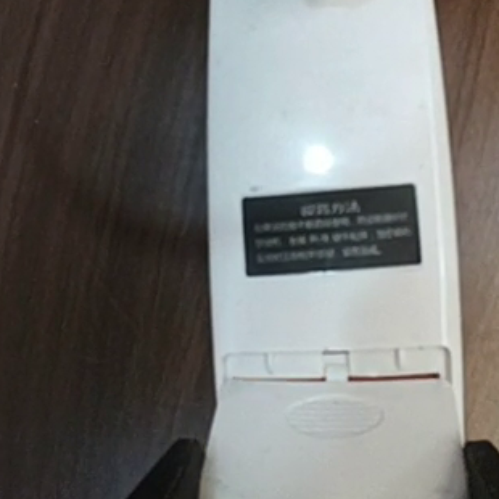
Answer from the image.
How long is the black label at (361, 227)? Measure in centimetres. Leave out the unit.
3.6

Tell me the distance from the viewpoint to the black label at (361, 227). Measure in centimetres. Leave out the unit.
11.1

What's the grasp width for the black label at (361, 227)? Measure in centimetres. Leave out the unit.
1.6

